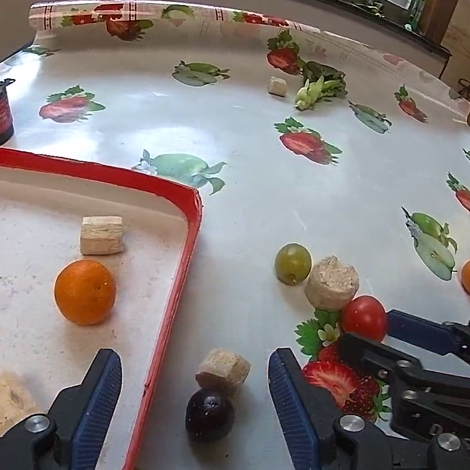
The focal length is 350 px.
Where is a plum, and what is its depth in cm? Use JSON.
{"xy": [209, 414], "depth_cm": 15.3}
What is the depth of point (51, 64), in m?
0.407
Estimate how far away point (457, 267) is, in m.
0.276
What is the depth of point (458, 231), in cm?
31.4
